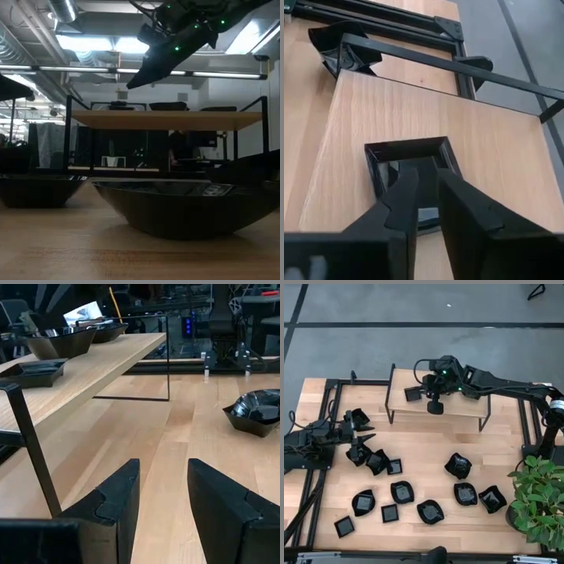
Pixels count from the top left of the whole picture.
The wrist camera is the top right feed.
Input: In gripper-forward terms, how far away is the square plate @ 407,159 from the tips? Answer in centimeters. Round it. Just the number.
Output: 8
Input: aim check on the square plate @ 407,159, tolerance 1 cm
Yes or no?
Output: no
